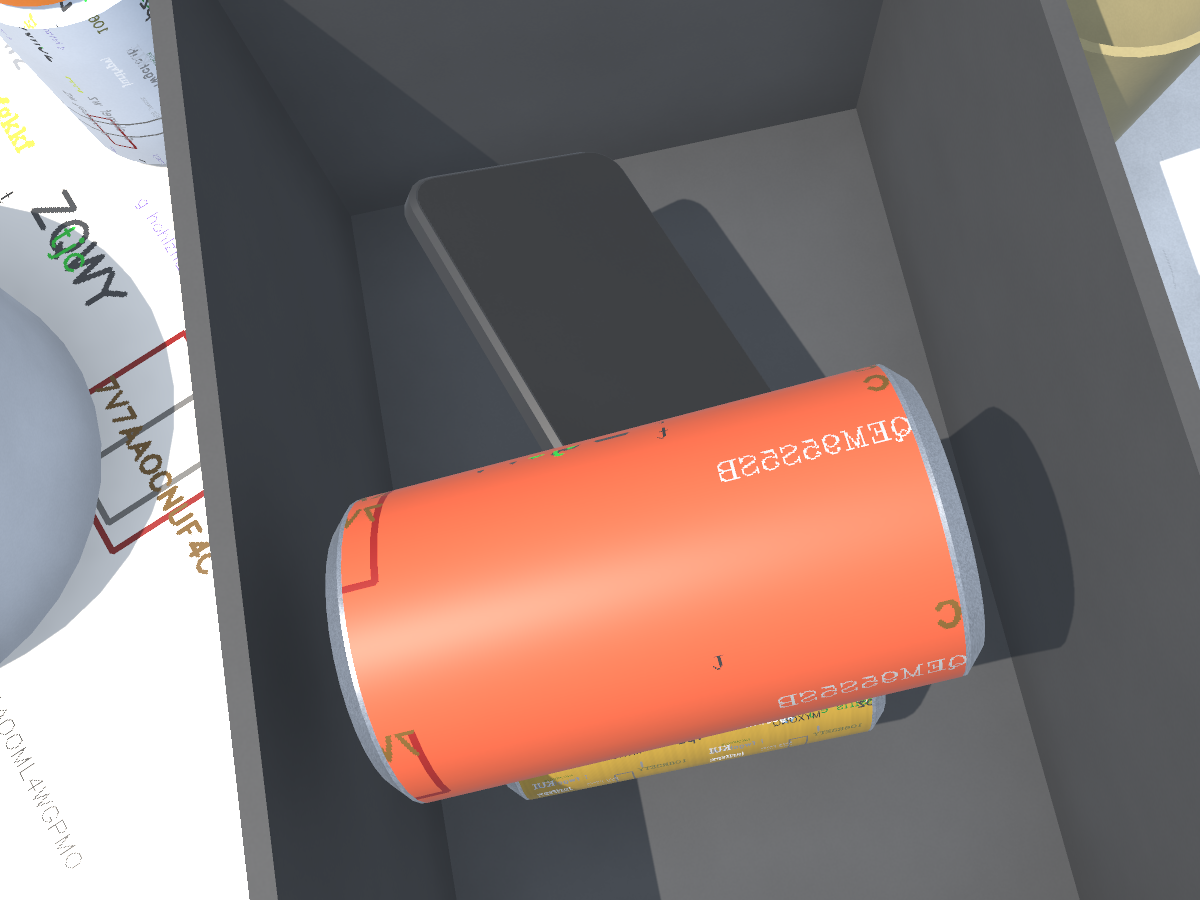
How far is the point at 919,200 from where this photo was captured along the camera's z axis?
0.388 meters

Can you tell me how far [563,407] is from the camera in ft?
1.013

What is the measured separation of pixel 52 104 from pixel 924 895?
42.5 centimetres

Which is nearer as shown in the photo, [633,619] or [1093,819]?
[633,619]

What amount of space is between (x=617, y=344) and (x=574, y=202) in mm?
50

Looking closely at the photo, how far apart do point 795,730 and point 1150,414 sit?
136 millimetres

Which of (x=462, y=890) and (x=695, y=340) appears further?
(x=462, y=890)

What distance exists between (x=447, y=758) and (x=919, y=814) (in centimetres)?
20.3

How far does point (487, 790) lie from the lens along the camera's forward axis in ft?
1.291

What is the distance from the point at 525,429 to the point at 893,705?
153 millimetres

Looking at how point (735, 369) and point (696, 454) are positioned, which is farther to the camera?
point (735, 369)

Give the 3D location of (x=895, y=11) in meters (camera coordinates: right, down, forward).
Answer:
(0.090, -0.134, 0.372)

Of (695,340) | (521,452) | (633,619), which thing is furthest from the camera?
(521,452)

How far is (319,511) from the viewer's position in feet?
1.041

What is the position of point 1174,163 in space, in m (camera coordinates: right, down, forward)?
(0.205, -0.102, 0.436)

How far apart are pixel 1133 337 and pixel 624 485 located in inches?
4.41

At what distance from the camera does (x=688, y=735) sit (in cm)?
24.2

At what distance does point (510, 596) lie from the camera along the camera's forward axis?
0.748ft

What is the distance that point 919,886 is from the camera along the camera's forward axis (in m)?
0.377

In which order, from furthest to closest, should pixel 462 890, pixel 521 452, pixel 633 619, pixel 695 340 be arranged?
pixel 521 452, pixel 462 890, pixel 695 340, pixel 633 619

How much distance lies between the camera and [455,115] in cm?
39.8

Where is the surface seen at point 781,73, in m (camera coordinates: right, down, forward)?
(0.061, -0.127, 0.412)

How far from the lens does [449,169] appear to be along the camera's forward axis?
16.94 inches
